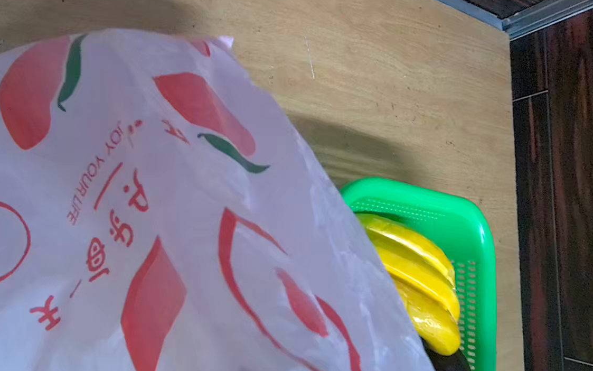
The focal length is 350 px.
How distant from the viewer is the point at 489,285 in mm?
460

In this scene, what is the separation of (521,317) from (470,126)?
33.0 cm

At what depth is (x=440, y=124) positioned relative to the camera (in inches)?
23.54

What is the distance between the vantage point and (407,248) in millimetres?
396

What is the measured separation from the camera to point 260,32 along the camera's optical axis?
415 millimetres

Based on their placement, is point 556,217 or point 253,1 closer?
point 253,1

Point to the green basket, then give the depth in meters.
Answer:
(481,235), 0.459 meters

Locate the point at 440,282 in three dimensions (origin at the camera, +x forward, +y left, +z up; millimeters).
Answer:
(392, -145, -95)

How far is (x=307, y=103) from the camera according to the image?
44.4cm

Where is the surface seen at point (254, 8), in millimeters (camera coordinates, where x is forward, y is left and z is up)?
(413, 51, 187)

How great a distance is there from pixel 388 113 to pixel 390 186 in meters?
0.188

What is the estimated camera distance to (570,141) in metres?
0.710

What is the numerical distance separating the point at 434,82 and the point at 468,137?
109 mm

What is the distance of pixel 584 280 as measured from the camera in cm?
67.4

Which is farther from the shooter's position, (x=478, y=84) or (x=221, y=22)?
(x=478, y=84)

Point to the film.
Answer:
[77, 240]

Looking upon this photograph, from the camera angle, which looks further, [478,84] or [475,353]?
[478,84]

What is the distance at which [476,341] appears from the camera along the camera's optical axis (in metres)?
0.455

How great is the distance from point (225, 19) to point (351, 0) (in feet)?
0.656
